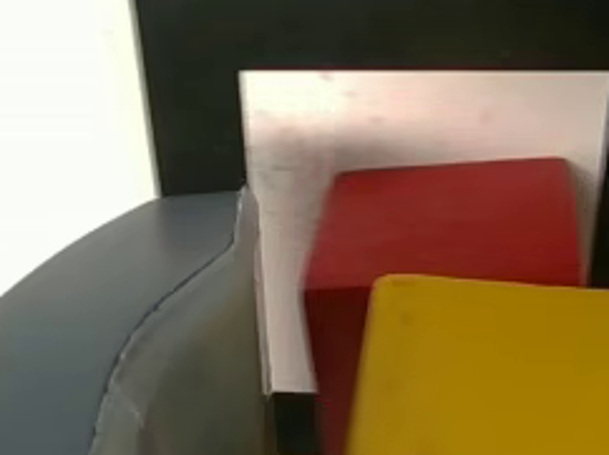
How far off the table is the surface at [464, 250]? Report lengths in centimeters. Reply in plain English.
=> It's 2.9 cm up.
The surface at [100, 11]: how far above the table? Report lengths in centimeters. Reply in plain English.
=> Its height is 0.0 cm.
